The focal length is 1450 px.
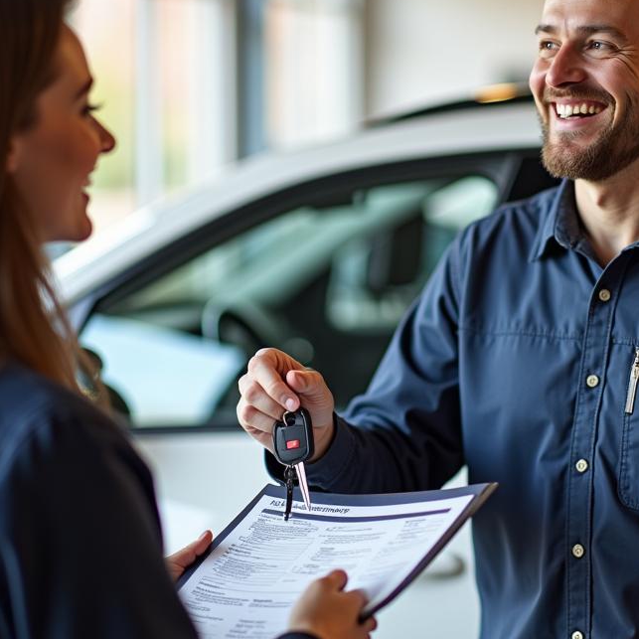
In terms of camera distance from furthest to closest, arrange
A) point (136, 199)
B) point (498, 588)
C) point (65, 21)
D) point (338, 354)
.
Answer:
point (136, 199) → point (338, 354) → point (498, 588) → point (65, 21)

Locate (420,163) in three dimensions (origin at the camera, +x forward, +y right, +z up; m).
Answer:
(2.70, 0.19, 0.29)

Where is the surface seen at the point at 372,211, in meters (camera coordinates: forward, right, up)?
(3.84, 0.14, 0.29)

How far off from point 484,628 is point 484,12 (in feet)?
40.7

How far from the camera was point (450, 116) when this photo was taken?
9.01 feet

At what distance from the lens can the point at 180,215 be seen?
279 cm

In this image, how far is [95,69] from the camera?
10249mm

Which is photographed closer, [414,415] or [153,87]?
[414,415]

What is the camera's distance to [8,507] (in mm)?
1116

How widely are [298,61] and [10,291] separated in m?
12.3

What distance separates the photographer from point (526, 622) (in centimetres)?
180

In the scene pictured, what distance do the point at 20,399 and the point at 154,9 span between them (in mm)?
9952

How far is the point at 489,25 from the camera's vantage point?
45.3ft

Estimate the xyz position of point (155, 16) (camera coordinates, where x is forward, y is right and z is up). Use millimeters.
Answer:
(10801, -1218, 2253)

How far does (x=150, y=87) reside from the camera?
36.1 ft

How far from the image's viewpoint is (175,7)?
11089 millimetres

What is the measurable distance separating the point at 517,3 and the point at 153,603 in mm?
13026

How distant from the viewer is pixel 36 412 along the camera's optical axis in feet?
3.75

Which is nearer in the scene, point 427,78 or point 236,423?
point 236,423

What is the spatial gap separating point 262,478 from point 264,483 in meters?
0.03

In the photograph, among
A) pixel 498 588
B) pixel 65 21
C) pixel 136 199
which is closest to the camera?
pixel 65 21

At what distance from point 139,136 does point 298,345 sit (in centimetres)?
739

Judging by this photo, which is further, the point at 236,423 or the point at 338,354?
the point at 338,354
